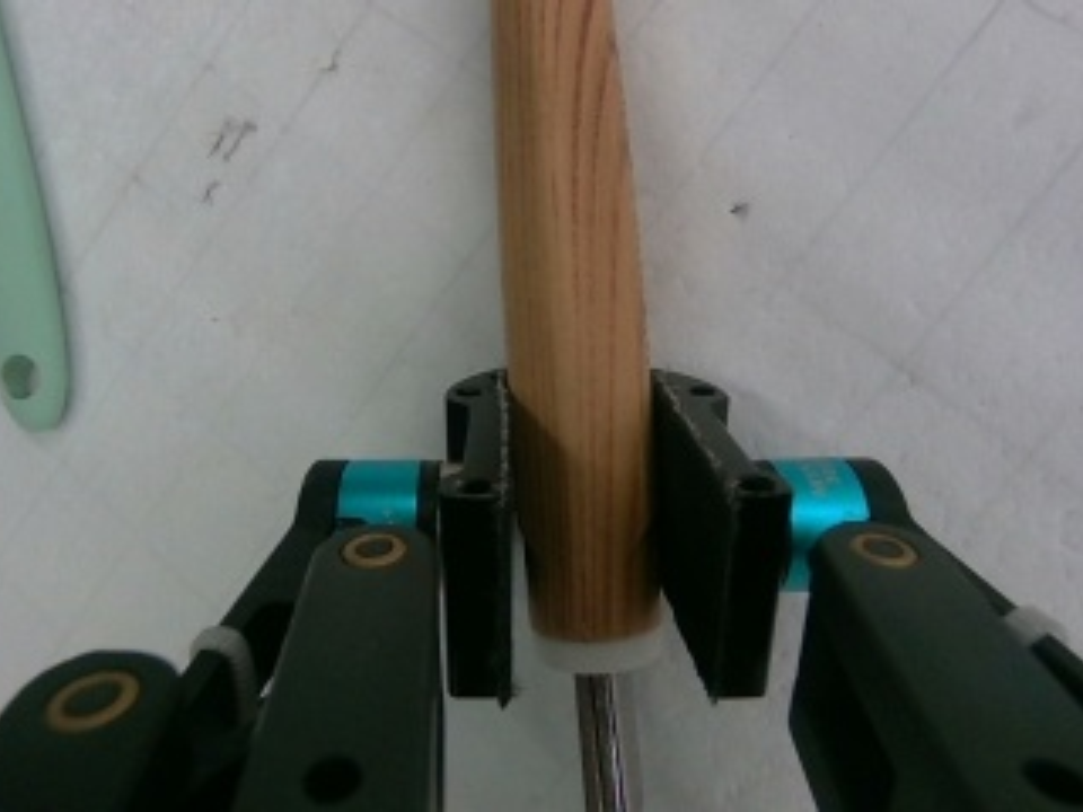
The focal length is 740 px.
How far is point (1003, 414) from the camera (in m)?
0.095
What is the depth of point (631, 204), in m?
0.092
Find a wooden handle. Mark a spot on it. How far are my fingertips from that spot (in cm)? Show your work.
Where the fingertips would meet: pixel (563, 447), depth ≈ 11.2 cm
Wooden handle: pixel (566, 174), depth ≈ 9.2 cm
Ahead = object depth - fingertip depth = 9.2 - 11.2 = -2.0 cm
Right of the fingertips ≈ -0.1 cm
Down from the fingertips ≈ -3.5 cm
Distance = √(ahead² + right² + down²) = √((-2.0)² + (-0.1)² + (-3.5)²) = 4.0 cm
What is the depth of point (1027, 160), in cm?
9.5
